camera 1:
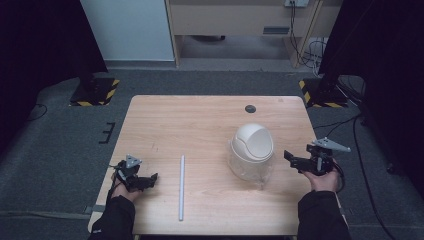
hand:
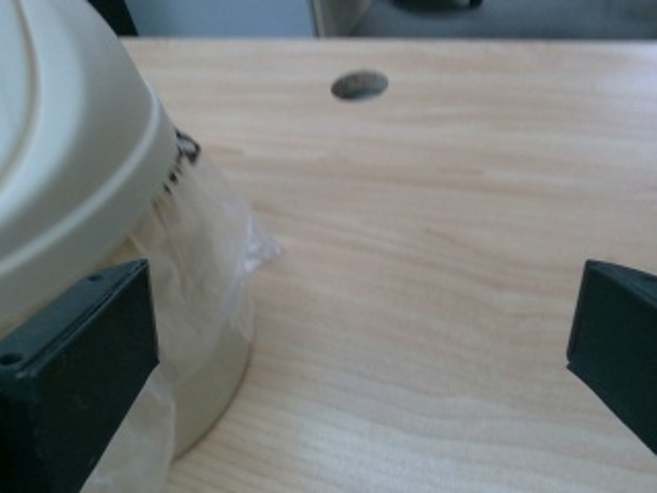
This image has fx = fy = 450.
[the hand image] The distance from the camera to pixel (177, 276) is 0.15 m.
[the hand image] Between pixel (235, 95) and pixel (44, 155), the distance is 0.32 m.
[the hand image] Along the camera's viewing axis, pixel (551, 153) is 0.29 m out.
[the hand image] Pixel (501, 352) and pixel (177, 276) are 0.15 m apart.
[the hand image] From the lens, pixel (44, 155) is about 0.10 m away.
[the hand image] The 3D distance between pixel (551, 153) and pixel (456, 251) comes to 0.10 m.
